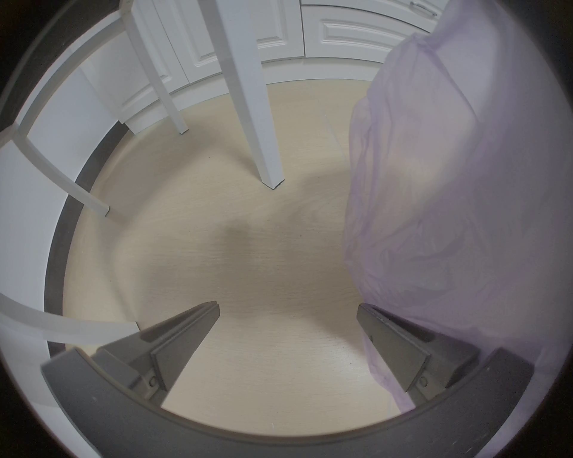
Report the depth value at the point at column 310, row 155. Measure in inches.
approximately 10 inches

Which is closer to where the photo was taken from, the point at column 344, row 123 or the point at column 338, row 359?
the point at column 338, row 359

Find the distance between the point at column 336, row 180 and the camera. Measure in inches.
approximately 9 inches

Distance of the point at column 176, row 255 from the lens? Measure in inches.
approximately 8 inches

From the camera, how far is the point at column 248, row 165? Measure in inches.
approximately 10 inches

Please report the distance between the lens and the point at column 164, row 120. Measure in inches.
approximately 18 inches

